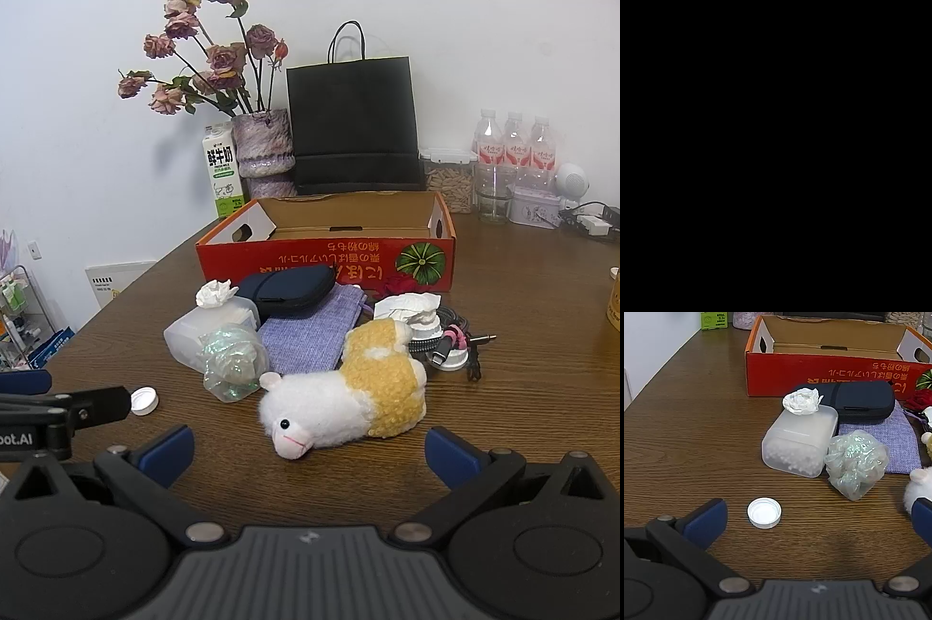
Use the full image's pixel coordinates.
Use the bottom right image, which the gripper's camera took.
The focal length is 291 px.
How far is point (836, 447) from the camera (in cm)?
27.5
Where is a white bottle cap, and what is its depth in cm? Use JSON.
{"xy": [764, 513], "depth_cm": 25.2}
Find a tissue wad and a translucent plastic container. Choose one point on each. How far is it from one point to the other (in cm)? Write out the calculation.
Tissue wad: pixel (802, 401), depth ≈ 31.6 cm
Translucent plastic container: pixel (799, 441), depth ≈ 28.5 cm
Offset across the image ≈ 4.2 cm
Depth offset = 31.6 - 28.5 = 3.1 cm
Distance = √(offset across the image² + depth offset²) = √(4.2² + 3.1²) = 5.2 cm
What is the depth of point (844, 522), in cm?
26.0
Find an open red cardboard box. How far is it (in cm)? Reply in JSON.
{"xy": [850, 375], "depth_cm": 42.0}
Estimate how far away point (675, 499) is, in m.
0.259
